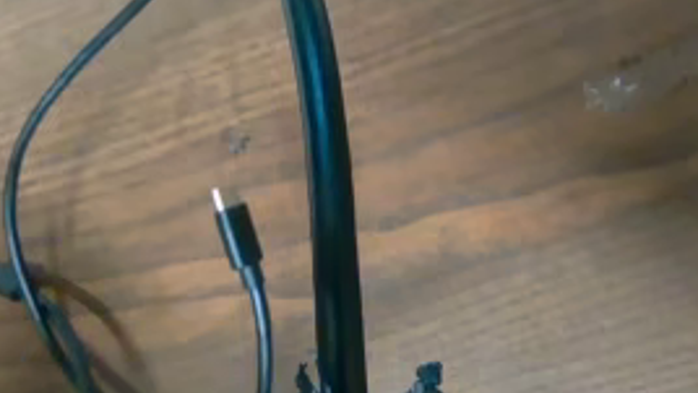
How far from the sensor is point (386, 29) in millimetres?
321

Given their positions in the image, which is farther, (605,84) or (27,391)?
(27,391)

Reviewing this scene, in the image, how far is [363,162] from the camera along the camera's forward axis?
1.019 ft

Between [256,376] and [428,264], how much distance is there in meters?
0.07

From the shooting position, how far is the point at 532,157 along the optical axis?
0.958 ft

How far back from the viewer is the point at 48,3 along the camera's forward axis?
14.83 inches

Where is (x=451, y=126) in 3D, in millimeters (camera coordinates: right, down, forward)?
(37, -25, 304)

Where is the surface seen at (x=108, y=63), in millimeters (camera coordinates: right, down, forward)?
(-103, -57, 358)

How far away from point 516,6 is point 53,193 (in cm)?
20.1

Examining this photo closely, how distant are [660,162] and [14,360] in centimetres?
25.4

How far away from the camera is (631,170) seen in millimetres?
281

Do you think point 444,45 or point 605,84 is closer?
point 605,84

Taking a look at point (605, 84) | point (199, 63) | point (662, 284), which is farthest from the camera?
point (199, 63)

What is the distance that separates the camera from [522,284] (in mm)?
283

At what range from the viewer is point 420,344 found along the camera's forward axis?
289 mm

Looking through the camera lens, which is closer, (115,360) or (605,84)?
(605,84)

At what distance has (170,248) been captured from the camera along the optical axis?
0.33 m

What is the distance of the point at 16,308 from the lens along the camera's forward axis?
1.123 feet

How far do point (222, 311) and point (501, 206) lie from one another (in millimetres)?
108

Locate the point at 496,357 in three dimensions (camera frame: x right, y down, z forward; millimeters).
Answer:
(48, 53, 280)

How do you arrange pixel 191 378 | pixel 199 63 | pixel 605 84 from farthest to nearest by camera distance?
pixel 199 63 > pixel 191 378 > pixel 605 84

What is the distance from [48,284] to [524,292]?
188 millimetres

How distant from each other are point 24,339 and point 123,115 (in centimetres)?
9.8
